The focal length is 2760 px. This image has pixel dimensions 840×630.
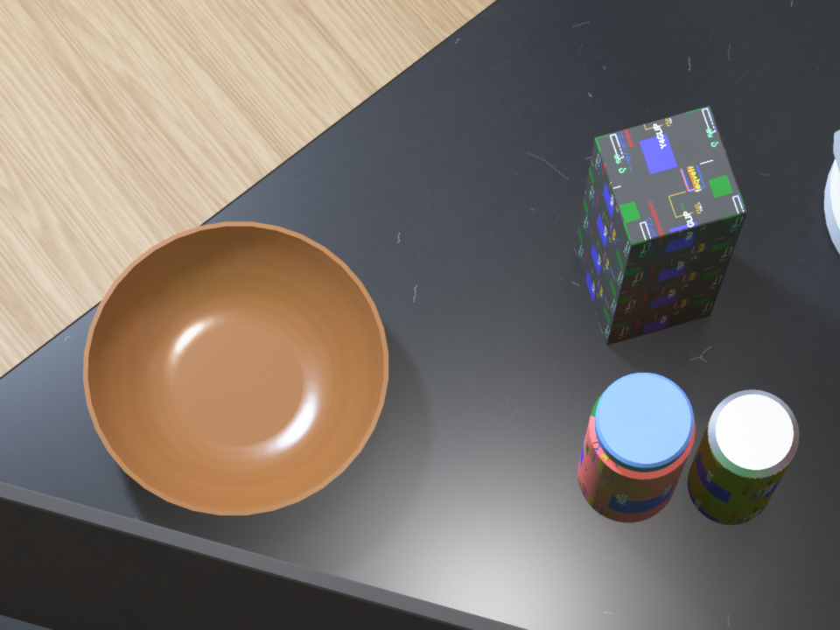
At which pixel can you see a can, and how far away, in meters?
[742, 457], 1.601 meters

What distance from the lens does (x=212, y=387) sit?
1747mm

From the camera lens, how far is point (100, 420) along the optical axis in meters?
1.699

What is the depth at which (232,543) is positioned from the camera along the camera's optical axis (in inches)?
67.77

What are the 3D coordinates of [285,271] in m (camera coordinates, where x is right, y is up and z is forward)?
(-0.085, 0.027, 1.750)

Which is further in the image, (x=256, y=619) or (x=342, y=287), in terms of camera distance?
(x=342, y=287)

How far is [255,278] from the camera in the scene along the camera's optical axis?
1755mm

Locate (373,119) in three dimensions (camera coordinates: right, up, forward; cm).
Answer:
(-3.1, 12.8, 180.4)

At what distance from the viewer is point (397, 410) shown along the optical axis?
5.731ft

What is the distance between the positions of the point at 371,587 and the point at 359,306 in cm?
48.4

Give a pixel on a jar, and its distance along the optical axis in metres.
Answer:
(635,447), 1.594 metres

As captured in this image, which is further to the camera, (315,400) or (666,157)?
(315,400)

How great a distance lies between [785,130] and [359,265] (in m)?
0.292

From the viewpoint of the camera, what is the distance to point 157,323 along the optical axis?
174.9 centimetres

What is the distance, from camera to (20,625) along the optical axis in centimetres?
170.6

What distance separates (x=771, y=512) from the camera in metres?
1.729

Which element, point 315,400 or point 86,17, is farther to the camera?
point 86,17

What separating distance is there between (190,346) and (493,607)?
0.254m

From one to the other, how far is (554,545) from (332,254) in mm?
228
